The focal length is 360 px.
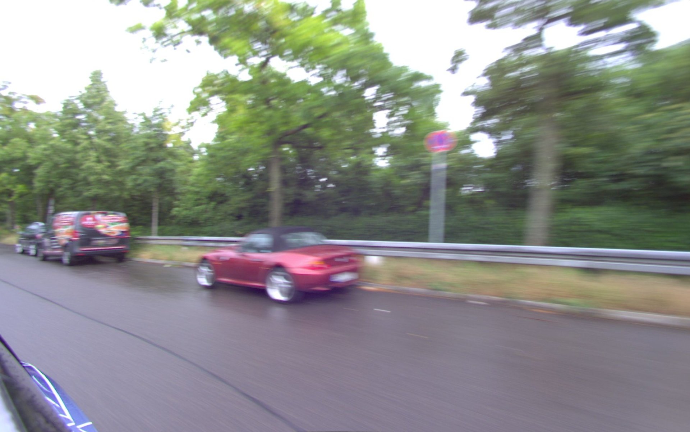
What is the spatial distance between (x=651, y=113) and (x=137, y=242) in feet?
55.8

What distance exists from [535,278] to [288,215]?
1348 centimetres

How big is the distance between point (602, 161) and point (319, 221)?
925 cm

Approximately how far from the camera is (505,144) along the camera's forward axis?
463 inches

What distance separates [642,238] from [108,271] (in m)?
14.4

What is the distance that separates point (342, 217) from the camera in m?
14.1

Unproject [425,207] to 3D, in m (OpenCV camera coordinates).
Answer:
(3.08, -0.27, 12.85)

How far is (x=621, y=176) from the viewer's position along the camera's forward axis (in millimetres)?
9644

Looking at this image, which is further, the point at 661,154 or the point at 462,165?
the point at 462,165

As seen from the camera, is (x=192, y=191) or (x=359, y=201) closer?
(x=359, y=201)

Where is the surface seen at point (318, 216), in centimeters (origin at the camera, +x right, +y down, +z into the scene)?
(-86, 5, 1476)

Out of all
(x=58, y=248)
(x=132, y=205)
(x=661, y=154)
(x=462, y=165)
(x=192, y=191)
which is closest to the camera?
(x=661, y=154)

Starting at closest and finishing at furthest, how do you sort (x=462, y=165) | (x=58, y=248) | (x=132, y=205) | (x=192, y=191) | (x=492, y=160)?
(x=492, y=160)
(x=462, y=165)
(x=58, y=248)
(x=192, y=191)
(x=132, y=205)

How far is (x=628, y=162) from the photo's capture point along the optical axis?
8.97m

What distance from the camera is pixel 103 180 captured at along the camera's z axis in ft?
55.8

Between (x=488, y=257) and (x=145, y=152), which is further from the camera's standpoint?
(x=145, y=152)

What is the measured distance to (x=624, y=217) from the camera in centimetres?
838

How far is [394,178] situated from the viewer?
46.9 feet

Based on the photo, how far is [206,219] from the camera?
1909cm

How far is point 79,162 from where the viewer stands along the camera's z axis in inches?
689

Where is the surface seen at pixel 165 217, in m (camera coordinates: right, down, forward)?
(-11.37, 0.20, 23.36)

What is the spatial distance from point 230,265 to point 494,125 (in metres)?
6.21

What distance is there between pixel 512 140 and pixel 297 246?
23.2ft
